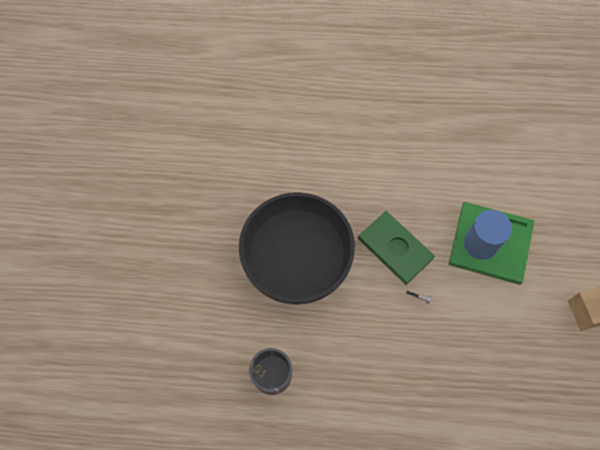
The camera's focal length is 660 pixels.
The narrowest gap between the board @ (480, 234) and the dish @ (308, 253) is 9.1 cm.
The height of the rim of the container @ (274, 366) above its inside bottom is 2.5 cm.
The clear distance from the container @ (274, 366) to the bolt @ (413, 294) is 12.5 cm.
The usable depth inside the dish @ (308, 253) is 2.2 cm.
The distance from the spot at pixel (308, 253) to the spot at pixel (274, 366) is 11.0 cm.
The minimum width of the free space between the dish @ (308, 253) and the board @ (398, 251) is 0.9 cm.
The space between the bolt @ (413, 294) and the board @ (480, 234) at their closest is 3.7 cm.
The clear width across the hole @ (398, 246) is 1.9 cm.
